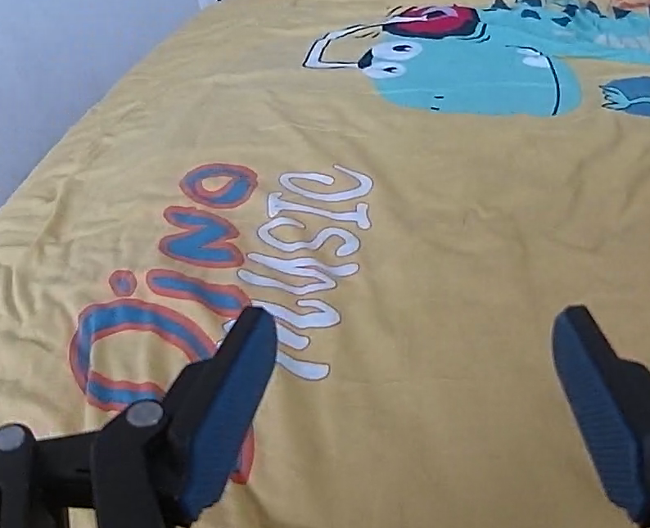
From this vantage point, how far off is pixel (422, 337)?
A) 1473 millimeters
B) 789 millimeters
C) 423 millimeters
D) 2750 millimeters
C

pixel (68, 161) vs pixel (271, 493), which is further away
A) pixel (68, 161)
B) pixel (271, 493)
A

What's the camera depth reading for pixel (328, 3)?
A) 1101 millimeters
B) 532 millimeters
A

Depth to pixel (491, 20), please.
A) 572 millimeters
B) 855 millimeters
B

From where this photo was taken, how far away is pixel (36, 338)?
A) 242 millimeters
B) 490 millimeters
B

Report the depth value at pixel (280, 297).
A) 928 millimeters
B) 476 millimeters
B

